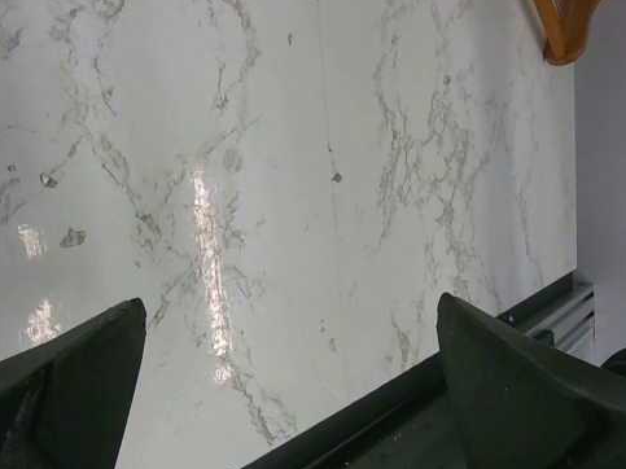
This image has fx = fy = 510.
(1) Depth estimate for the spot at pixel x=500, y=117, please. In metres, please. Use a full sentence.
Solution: The distance from the camera to the spot at pixel x=500, y=117 is 0.520 metres.
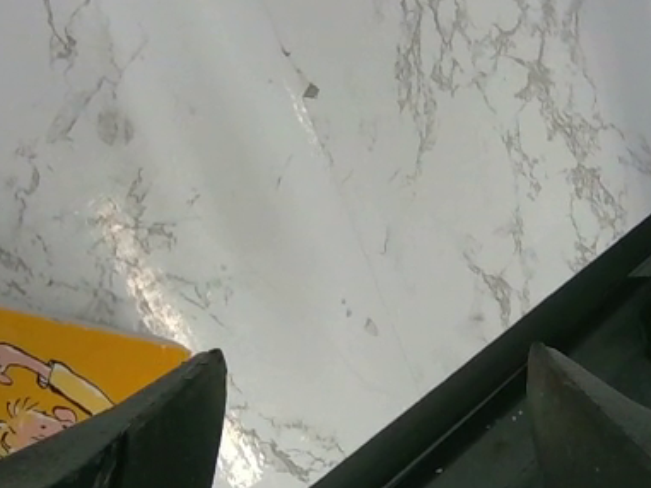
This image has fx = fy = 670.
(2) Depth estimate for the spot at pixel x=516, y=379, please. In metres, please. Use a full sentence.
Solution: The distance from the camera to the spot at pixel x=516, y=379 is 0.371 metres.
